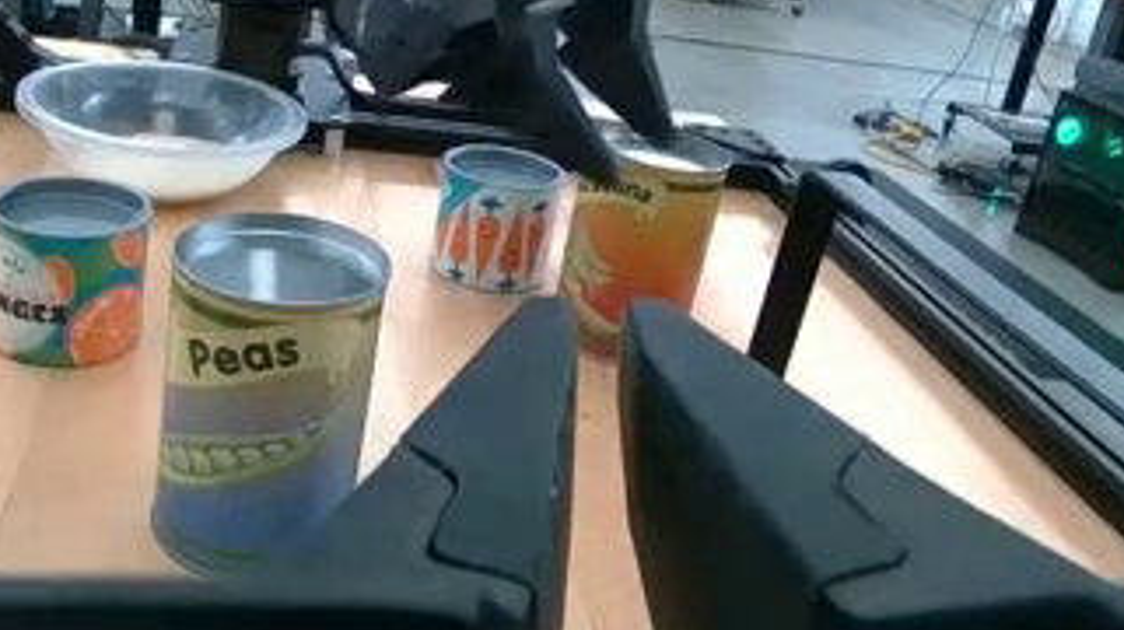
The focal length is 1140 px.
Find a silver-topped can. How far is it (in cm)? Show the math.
Pixel: (498, 183)
Opposite edges: (438, 209), (552, 228)
Size in the image = √((552 - 438)² + (228 - 209)²) = 116 px
Physical size ≈ 5.9 cm
Distance = focal length · physical size / size in the image = 1140 · 5.9 / 116 = 58.0 cm
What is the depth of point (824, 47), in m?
4.92
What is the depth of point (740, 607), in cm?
7.5
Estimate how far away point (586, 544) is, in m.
0.40
